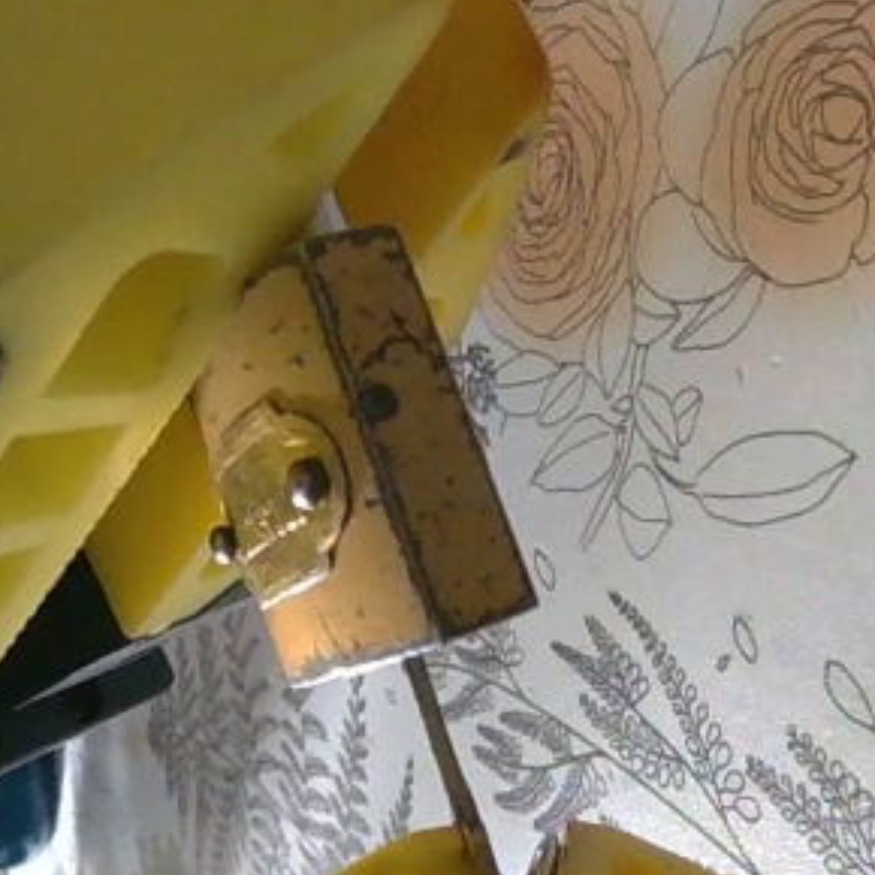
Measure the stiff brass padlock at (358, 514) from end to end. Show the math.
Real span ≈ 2.5 cm
Edges: (266, 269), (410, 653)
Span in the image = sqrt((410 - 266)^2 + (653 - 269)^2) = 410 px
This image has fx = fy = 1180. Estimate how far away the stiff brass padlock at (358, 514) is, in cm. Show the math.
Depth = focal length * real span / span in the image = 1180 * 2.5 / 410 = 7.2 cm
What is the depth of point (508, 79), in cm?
8.6
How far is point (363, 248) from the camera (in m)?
0.073
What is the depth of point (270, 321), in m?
0.074
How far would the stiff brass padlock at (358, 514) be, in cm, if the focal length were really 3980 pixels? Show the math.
Depth = focal length * real span / span in the image = 3980 * 2.5 / 410 = 24.3 cm
